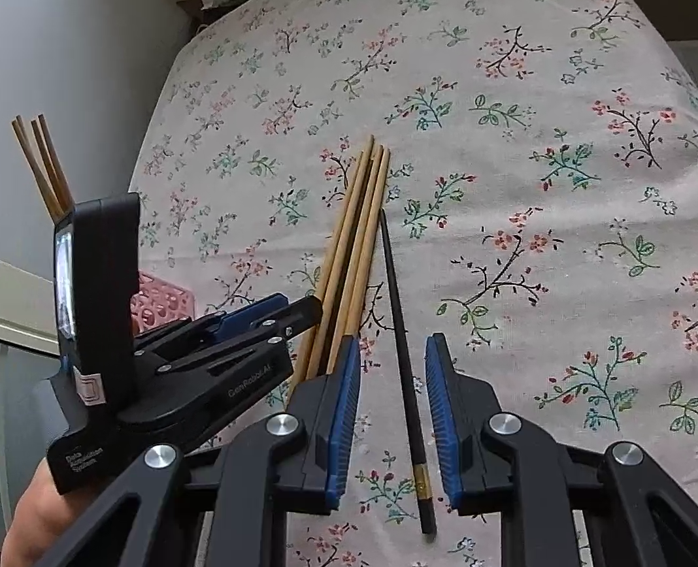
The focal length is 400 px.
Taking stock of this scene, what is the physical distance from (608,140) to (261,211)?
25.7 centimetres

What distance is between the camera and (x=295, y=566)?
0.724ft

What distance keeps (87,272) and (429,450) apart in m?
0.182

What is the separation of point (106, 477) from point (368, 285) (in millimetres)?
182

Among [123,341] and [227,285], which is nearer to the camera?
[123,341]

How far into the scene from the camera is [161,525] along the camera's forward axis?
53 mm

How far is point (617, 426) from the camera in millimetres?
152

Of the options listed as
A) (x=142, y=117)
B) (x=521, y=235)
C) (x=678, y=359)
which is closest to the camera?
(x=678, y=359)

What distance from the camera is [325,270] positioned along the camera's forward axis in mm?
266

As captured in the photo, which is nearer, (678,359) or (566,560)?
(566,560)

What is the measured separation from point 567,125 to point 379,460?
227 mm

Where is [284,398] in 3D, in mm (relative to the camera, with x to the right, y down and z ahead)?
(-44, 77, 260)

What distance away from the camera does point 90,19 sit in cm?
46.7

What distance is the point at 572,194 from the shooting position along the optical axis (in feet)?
0.637

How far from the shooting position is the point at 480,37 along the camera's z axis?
25.0 centimetres

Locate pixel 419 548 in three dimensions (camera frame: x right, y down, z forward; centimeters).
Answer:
(3.5, 14.8, 18.7)

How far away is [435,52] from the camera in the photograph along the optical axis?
0.878ft

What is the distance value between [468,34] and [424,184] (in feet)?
0.439

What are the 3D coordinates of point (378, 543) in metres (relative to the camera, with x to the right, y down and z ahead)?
(0.013, 0.152, 0.199)

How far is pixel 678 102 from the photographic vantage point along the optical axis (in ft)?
0.532

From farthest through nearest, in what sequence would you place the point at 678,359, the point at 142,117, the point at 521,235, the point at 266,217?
1. the point at 142,117
2. the point at 266,217
3. the point at 521,235
4. the point at 678,359

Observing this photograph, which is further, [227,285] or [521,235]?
[227,285]

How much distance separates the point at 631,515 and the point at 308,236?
0.263m
